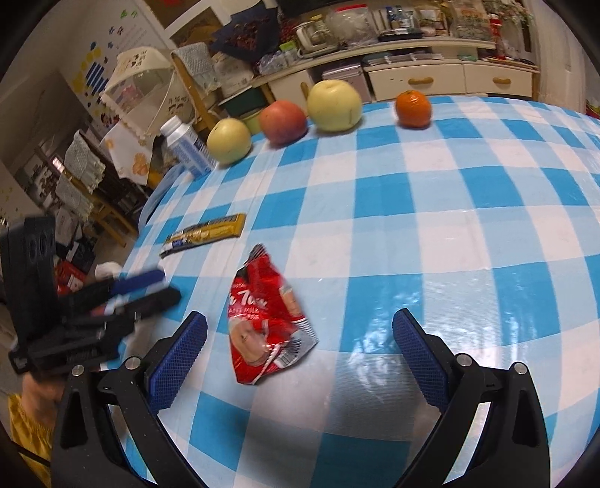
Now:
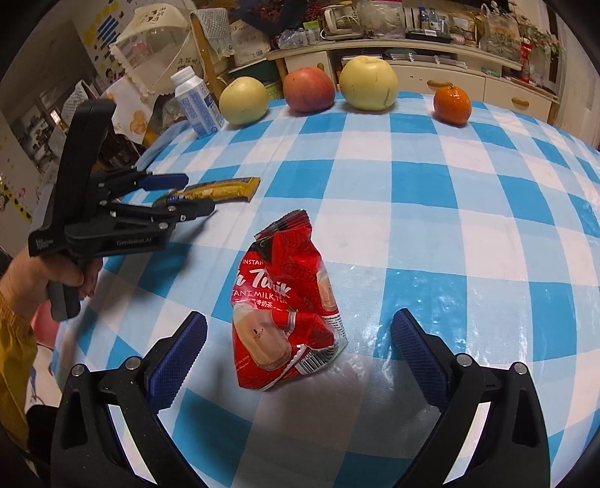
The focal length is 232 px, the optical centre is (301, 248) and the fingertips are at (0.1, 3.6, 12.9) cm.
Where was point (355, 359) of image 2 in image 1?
[324, 354]
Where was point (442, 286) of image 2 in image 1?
[399, 286]
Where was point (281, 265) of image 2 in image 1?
[255, 286]
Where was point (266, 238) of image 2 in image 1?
[245, 266]
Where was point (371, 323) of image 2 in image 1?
[336, 324]
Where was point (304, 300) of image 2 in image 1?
[277, 310]
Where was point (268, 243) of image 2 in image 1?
[246, 270]
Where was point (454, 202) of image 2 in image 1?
[412, 207]
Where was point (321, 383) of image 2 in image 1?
[298, 375]
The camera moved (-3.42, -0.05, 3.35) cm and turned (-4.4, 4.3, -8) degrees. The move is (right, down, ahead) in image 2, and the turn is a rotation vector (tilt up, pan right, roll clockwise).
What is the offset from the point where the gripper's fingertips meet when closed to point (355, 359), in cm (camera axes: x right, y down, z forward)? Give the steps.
In image 1: (324, 354)
Lens distortion: large, but it mostly cancels out here
Without the rotation = (324, 354) rotated by (4.4, -4.3, 8) degrees = (293, 334)
Disparity in x = 293 - 355 = -62 px
Pixels from centre = 293 - 301 = -8 px
Depth = (focal length × move right - pixels from centre × move ahead) / disparity = (232 × (-3.42) - (-8) × 3.35) / (-62) = (-793.44 - (-26.8)) / (-62) = -766.64 / (-62) = 12.4 cm
Right of the camera ≈ 3.2 cm
Down from the camera ≈ 6.6 cm
From the fingertips = (right, down, depth) - fingertips = (3.2, 6.6, 12.4) - (0.1, 3.6, 12.9) = (3.1, 3.0, -0.5) cm
Would closing now pinch that exact spot? no
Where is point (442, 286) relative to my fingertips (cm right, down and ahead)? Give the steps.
In image 1: (399, 286)
Lens distortion: too large to triangulate
Depth by eye ≈ 12.3 cm
Right of the camera ≈ 8.7 cm
Down from the camera ≈ 2.3 cm
From the fingertips = (right, down, depth) - fingertips = (8.7, 2.3, 12.3) - (0.1, 3.6, 12.9) = (8.6, -1.3, -0.6) cm
Would closing now pinch that exact spot? no
